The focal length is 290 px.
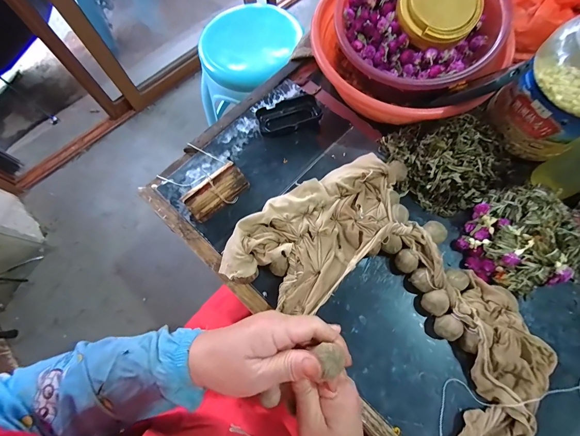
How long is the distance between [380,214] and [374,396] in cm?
23.4

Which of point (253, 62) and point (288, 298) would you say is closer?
point (288, 298)

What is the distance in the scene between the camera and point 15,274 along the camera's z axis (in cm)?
104.2

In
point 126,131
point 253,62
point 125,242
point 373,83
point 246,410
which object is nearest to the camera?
point 246,410

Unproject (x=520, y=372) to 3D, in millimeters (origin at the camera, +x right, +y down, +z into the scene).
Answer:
(277, 185, 348)

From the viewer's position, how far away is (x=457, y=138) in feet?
1.388

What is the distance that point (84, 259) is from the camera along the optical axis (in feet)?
3.655

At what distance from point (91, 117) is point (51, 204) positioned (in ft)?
1.452

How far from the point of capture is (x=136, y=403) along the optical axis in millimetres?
262

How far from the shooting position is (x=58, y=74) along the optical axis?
1.610 meters

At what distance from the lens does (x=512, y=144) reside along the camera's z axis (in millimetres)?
464

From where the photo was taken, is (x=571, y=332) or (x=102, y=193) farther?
(x=102, y=193)

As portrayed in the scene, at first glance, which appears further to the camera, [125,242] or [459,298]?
[125,242]

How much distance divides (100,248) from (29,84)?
3.877 feet

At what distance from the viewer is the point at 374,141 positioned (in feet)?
1.618

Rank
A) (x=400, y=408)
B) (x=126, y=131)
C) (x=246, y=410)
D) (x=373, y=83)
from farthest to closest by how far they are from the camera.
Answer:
1. (x=126, y=131)
2. (x=373, y=83)
3. (x=246, y=410)
4. (x=400, y=408)

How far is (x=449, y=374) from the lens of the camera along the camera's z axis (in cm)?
37.1

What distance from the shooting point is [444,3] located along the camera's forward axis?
0.427m

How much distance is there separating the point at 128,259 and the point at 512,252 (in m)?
1.182

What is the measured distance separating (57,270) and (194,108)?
33.26 inches

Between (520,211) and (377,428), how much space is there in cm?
34.1

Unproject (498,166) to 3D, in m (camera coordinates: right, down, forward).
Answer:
(0.326, -0.081, 0.453)

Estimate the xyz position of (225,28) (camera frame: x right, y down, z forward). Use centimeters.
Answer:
(-18.6, -54.9, 84.1)
